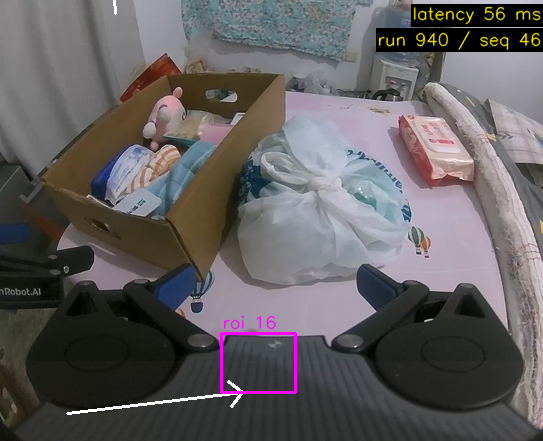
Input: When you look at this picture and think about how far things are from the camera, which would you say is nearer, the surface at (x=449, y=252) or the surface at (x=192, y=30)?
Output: The surface at (x=449, y=252)
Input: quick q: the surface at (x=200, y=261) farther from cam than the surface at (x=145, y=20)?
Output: No
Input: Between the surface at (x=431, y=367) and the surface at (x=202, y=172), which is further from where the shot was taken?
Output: The surface at (x=202, y=172)
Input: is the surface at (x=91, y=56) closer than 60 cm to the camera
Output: No
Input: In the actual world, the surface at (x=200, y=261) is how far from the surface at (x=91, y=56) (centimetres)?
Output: 165.1 cm
